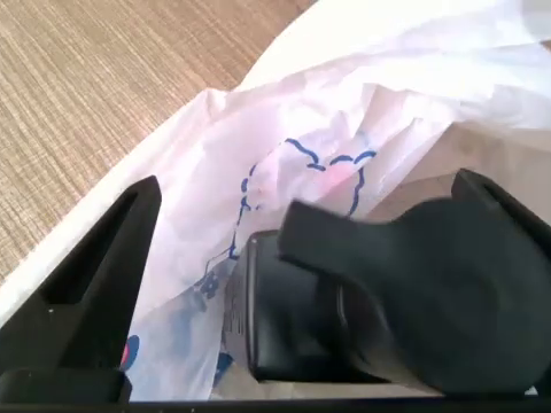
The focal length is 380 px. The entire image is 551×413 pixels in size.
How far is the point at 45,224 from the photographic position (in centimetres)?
15.5

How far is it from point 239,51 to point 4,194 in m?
0.126

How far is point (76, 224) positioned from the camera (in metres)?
0.156

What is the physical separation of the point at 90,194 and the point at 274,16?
131 mm

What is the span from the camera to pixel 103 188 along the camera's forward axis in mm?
161

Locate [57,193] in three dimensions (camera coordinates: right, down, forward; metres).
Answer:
(-0.094, -0.006, 0.159)

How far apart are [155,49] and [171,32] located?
0.013 m

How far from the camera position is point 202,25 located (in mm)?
191

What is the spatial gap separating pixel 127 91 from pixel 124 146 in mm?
29

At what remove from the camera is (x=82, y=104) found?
6.72 inches

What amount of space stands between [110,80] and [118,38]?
0.080ft

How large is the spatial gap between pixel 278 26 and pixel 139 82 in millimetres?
79

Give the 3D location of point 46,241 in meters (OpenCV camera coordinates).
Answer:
(-0.095, 0.014, 0.153)

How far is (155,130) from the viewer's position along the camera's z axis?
0.564 feet

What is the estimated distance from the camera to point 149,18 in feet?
0.616

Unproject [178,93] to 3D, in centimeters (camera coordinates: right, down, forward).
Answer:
(-4.7, -5.5, 17.9)

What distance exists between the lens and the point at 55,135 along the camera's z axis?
16.5cm

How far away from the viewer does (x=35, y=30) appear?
177mm
